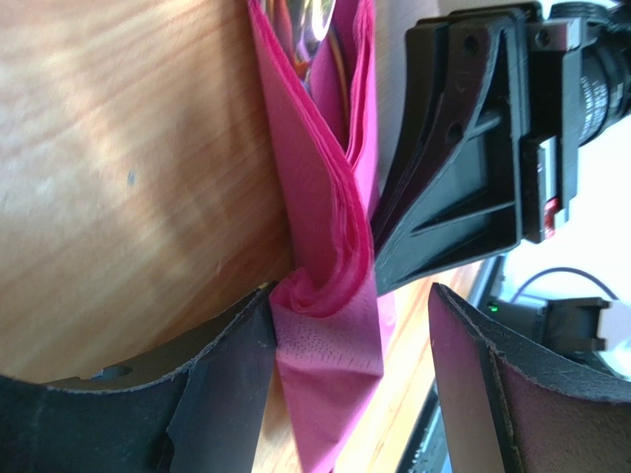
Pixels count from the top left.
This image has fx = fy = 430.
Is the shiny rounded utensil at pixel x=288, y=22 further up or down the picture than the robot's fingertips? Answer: The shiny rounded utensil at pixel x=288, y=22 is further up in the picture.
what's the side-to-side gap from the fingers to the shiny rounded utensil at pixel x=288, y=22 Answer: Best guess: 2.0 cm to the left.
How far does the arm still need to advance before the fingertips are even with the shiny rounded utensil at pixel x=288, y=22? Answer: 5.5 cm ahead.
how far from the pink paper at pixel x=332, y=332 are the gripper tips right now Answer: approx 1.9 cm
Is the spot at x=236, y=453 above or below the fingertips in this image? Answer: In the image, the spot at x=236, y=453 is below the fingertips.
